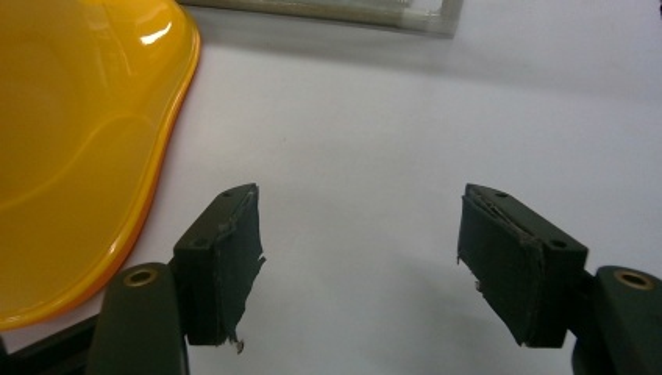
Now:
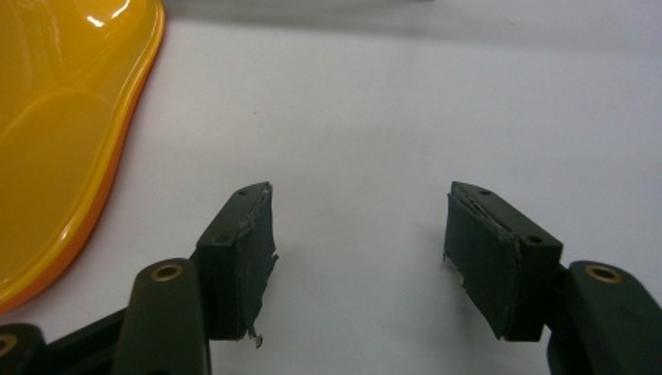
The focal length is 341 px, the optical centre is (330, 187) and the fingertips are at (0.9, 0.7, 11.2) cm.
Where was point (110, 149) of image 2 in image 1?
[153, 168]
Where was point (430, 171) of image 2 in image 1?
[445, 190]
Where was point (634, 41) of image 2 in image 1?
[640, 88]
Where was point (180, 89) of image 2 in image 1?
[214, 113]
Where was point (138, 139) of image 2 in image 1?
[175, 160]
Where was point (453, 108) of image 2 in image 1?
[469, 139]
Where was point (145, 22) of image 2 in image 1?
[184, 46]
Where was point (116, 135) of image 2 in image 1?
[158, 155]
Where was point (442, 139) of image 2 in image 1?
[458, 165]
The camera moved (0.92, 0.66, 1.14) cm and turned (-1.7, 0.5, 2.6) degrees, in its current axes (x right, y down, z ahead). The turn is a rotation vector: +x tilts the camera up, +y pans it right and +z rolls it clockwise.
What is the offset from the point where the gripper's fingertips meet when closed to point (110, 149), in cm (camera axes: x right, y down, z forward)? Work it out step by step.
Same point in image 1: (153, 168)
Lens distortion: small
Without the rotation = (153, 168) rotated by (1.7, -0.5, -2.6) degrees = (148, 166)
Parallax in x = 148 - 110 = 38 px
Pixels from centre = 148 - 330 = -182 px
Depth = (focal length · move right - pixels from centre · move ahead) / parallax = (341 · 0.92 - (-182) · 1.14) / 38 = (313.72 - (-207.48)) / 38 = 521.2 / 38 = 13.7 cm
Right of the camera ≈ -9.0 cm
Down from the camera ≈ -1.5 cm
From the fingertips = (right, down, depth) - fingertips = (-9.0, -1.5, 13.7) - (0.9, 0.7, 11.2) = (-9.9, -2.2, 2.5) cm
Would the fingertips close on that exact spot? no
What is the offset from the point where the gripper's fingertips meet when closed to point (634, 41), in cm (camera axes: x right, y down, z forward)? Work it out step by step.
Same point in image 1: (640, 88)
Lens distortion: small
Without the rotation = (640, 88) rotated by (1.7, -0.5, -2.6) degrees = (633, 64)
Parallax in y = 64 - 41 = 23 px
Pixels from centre = 64 - 187 = -123 px
Depth = (focal length · move down - pixels from centre · move ahead) / parallax = (341 · 0.66 - (-123) · 1.14) / 23 = (225.06 - (-140.22)) / 23 = 365.28 / 23 = 15.9 cm
Right of the camera ≈ 14.3 cm
Down from the camera ≈ -6.9 cm
From the fingertips = (right, down, depth) - fingertips = (14.3, -6.9, 15.9) - (0.9, 0.7, 11.2) = (13.4, -7.6, 4.7) cm
Would the fingertips close on that exact spot? no
